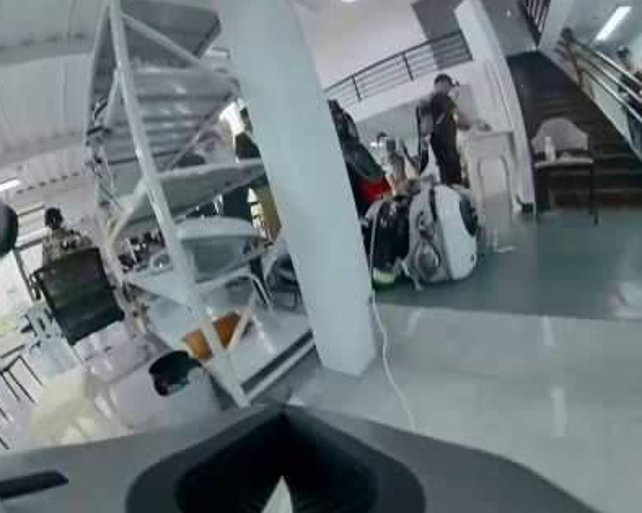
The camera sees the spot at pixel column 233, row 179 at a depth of 106 cm.
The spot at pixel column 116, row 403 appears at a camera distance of 98 cm.
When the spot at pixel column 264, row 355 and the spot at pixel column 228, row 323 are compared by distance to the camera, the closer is the spot at pixel column 264, row 355.
